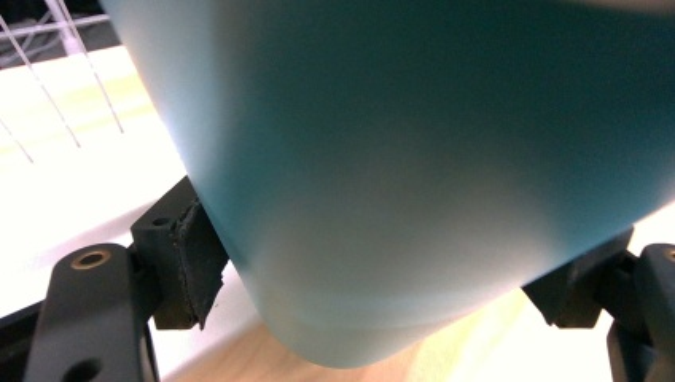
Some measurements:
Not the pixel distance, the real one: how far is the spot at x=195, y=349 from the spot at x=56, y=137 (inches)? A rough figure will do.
about 7 inches

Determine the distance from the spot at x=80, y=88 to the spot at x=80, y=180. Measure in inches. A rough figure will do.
about 4 inches

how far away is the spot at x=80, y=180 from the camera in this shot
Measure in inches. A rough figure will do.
about 8 inches

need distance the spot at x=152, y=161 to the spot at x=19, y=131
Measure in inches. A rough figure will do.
about 4 inches

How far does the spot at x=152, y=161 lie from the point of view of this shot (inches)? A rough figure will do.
about 9 inches

